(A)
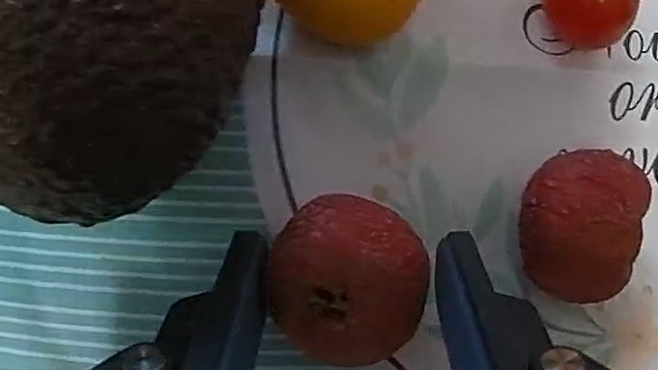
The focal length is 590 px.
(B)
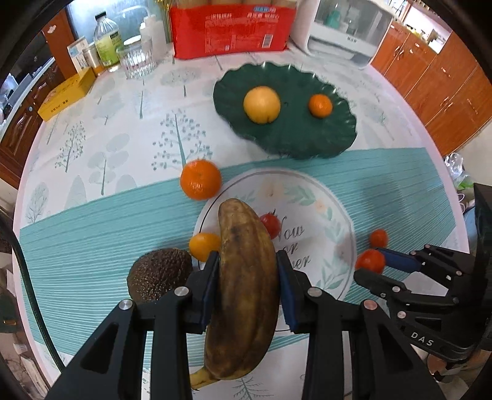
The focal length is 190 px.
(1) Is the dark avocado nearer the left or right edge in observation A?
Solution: Left.
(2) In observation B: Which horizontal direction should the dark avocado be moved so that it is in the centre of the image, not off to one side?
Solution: Right.
